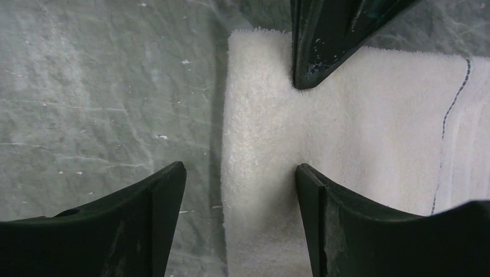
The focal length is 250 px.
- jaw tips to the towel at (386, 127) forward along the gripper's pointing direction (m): 0.03
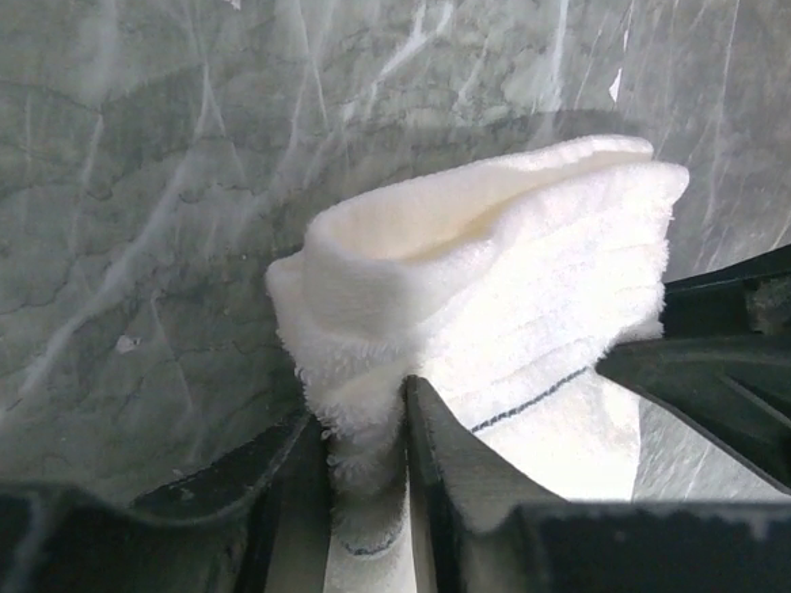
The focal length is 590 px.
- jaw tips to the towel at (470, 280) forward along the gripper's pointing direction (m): 0.02
